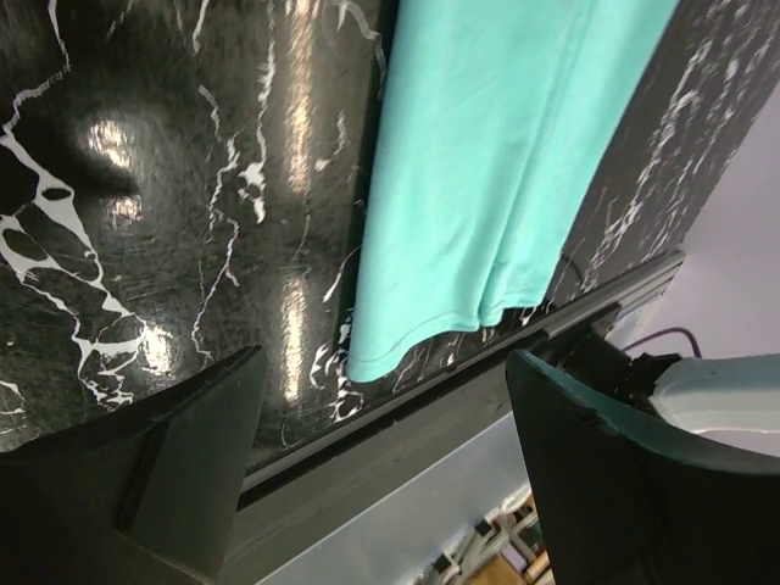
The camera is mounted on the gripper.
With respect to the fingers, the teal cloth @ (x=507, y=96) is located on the right.
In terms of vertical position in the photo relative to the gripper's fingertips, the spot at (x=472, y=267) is further up.
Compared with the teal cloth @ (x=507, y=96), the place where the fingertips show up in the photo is lower.
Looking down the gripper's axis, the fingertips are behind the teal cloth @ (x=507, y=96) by 156 millimeters.
